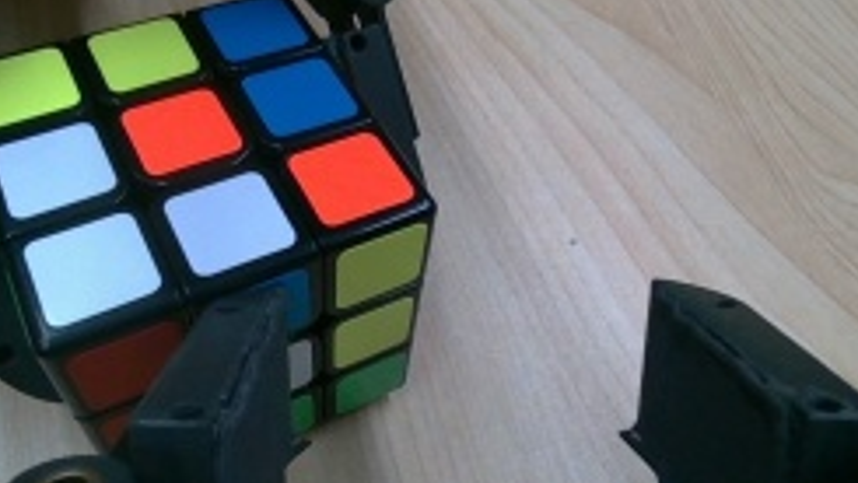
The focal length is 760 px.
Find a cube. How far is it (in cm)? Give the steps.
Location: (187, 194)
Edge pixels: (8, 281), (418, 175)
Apparent size = √((418 - 8)² + (281 - 175)²) = 423 px
Real size ≈ 4.8 cm
Depth = focal length · real size / apparent size = 760 · 4.8 / 423 = 8.6 cm
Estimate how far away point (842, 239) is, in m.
0.19
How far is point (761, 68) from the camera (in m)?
0.22
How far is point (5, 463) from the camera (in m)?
0.14
